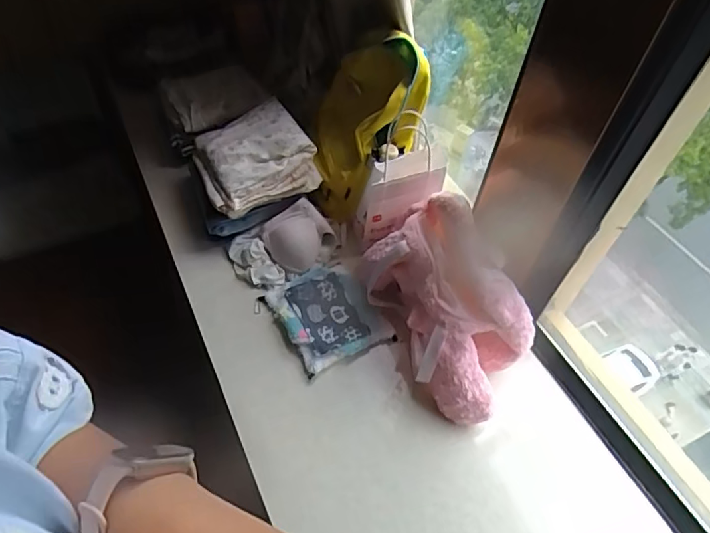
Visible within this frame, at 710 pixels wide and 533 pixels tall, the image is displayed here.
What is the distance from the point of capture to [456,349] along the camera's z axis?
914 millimetres

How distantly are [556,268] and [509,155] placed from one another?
28.4 cm

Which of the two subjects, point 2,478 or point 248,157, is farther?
point 248,157

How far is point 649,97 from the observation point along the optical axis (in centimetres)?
67.3

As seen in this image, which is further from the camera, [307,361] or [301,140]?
[301,140]

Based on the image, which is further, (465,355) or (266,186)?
(266,186)

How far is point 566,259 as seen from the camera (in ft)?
2.947

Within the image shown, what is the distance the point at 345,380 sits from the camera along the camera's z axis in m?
1.010

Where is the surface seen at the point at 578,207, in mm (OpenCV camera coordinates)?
(338, -89, 820)

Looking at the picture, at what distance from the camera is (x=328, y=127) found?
1360 mm

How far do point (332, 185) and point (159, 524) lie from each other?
1.032 meters

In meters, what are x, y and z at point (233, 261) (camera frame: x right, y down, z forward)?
(-0.276, -0.011, 1.168)

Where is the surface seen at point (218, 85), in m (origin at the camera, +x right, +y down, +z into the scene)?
(-0.390, -0.518, 1.469)

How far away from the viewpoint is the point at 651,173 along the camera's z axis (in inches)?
37.93

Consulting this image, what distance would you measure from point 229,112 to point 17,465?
1.219 metres

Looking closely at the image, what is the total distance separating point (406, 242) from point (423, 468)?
16.00 inches

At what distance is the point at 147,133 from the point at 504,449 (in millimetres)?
1308

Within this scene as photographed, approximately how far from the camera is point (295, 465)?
2.987 feet

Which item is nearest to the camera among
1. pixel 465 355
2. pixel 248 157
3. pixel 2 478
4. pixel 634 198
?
pixel 2 478

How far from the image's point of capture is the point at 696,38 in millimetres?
606

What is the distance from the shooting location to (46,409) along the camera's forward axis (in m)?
0.309

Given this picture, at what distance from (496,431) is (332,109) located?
0.844 meters

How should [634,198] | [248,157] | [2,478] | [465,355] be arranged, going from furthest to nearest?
[248,157] > [634,198] > [465,355] > [2,478]
